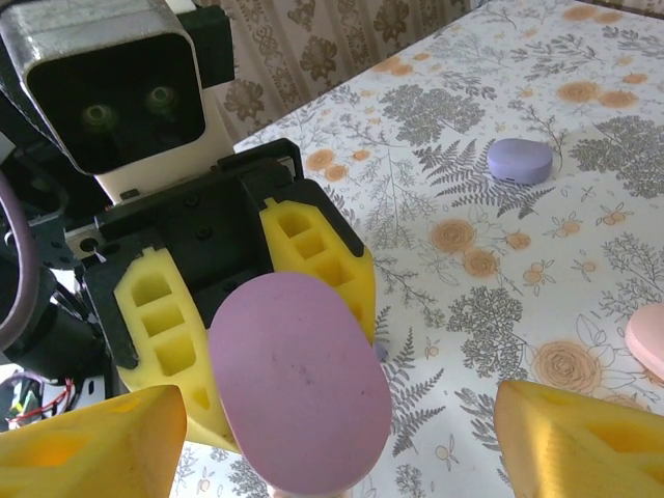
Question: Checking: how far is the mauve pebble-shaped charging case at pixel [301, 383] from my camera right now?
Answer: About 0.101 m.

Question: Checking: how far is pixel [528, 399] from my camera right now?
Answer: About 0.079 m.

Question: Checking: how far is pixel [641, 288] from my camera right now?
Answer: About 0.296 m.

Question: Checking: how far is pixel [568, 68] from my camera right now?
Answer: About 0.480 m.

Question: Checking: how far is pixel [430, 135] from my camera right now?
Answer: About 0.483 m.

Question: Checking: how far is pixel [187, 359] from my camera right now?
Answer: About 0.116 m.

